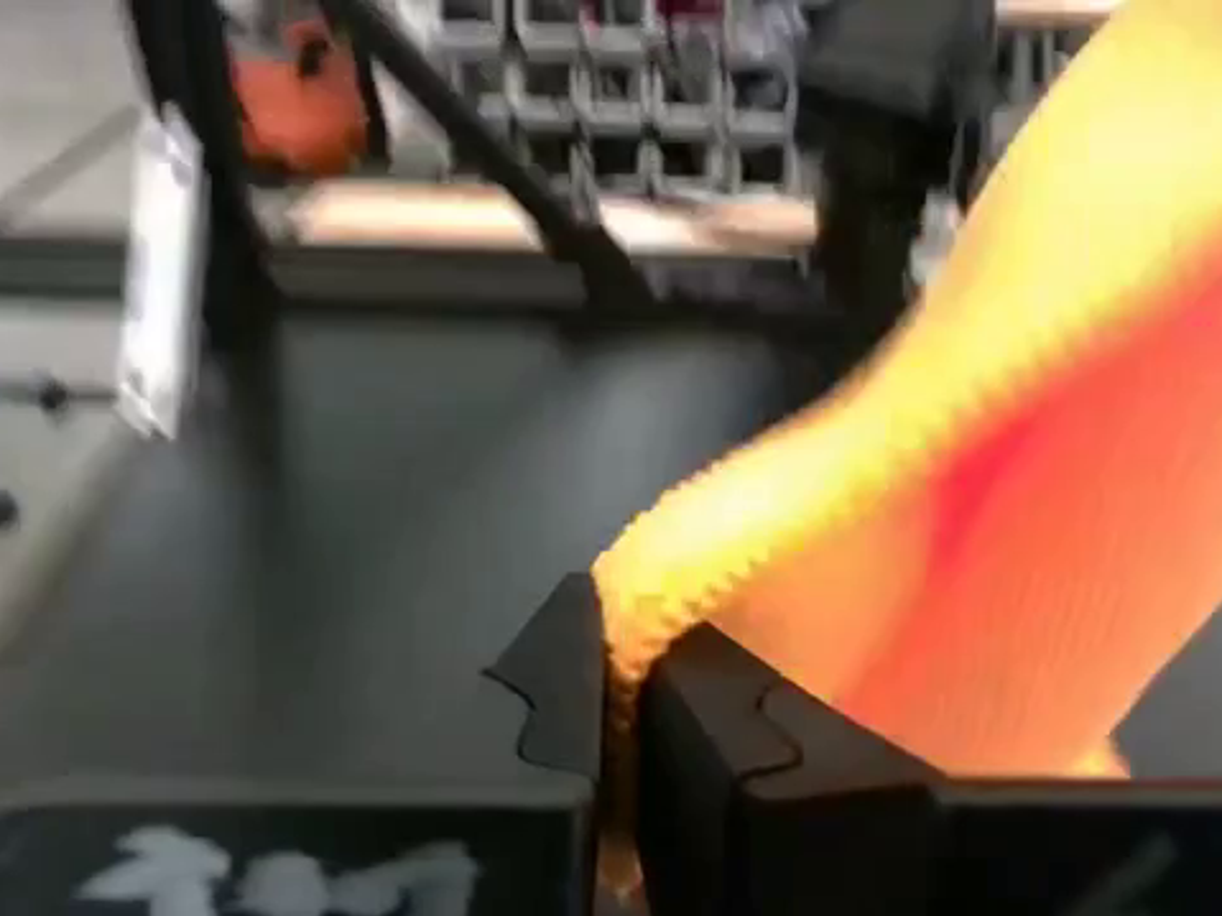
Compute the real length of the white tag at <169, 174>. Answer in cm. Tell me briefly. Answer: It measures roughly 15.5 centimeters.
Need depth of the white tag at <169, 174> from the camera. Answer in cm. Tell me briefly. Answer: Estimated at 39.4 centimeters.
